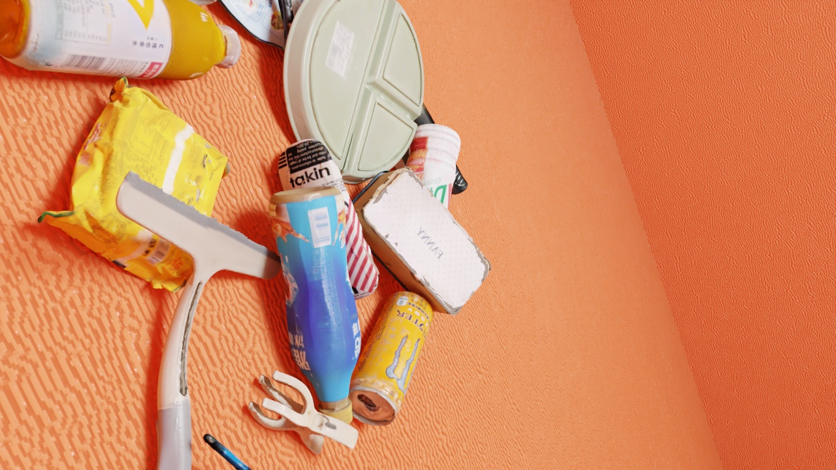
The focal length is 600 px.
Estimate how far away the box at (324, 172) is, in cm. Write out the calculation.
Endpoints: (291, 144), (376, 289)
Real size ≈ 16.9 cm
Apparent size = √((376 − 291)² + (289 − 144)²) = 168 px
Depth = focal length × real size / apparent size = 600 × 16.9 / 168 = 60.4 cm
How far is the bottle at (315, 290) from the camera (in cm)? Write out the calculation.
Endpoints: (303, 188), (333, 417)
Real size ≈ 20.8 cm
Apparent size = √((333 − 303)² + (417 − 188)²) = 231 px
Depth = focal length × real size / apparent size = 600 × 20.8 / 231 = 54.0 cm
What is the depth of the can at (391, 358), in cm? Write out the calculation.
Endpoints: (413, 292), (366, 423)
Real size ≈ 14.8 cm
Apparent size = √((413 − 366)² + (423 − 292)²) = 139 px
Depth = focal length × real size / apparent size = 600 × 14.8 / 139 = 63.9 cm
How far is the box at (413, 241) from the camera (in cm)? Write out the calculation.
Endpoints: (367, 184), (470, 296)
Real size ≈ 17.3 cm
Apparent size = √((470 − 367)² + (296 − 184)²) = 152 px
Depth = focal length × real size / apparent size = 600 × 17.3 / 152 = 68.3 cm
